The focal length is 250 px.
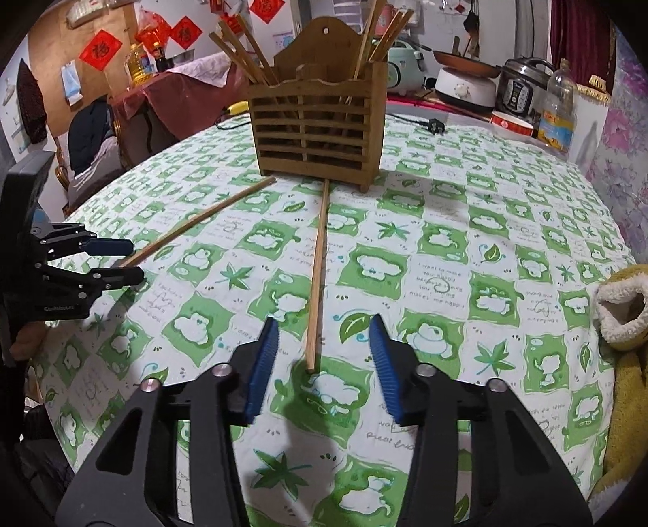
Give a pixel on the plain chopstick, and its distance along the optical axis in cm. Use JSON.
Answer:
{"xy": [318, 276], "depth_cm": 17.1}

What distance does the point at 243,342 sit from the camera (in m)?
0.142

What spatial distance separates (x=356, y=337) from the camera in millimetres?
141

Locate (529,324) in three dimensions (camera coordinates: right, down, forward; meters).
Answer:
(0.145, 0.046, 0.128)

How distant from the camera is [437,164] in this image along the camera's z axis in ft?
0.980

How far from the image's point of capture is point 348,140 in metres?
0.224

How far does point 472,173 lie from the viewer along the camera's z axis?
11.06 inches

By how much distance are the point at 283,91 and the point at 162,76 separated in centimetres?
154.4

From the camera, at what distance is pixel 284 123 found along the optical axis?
238mm

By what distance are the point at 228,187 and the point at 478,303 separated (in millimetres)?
287

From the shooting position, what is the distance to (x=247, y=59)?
7.67 inches

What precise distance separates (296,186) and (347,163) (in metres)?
0.063

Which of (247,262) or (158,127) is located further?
(158,127)

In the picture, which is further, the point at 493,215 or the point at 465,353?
the point at 493,215

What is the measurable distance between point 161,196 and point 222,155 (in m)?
0.128

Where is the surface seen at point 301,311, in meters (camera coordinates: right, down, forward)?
(-0.015, 0.033, 0.157)

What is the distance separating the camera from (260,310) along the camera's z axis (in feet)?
0.519

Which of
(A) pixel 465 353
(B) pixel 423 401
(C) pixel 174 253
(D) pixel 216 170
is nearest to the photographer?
(B) pixel 423 401
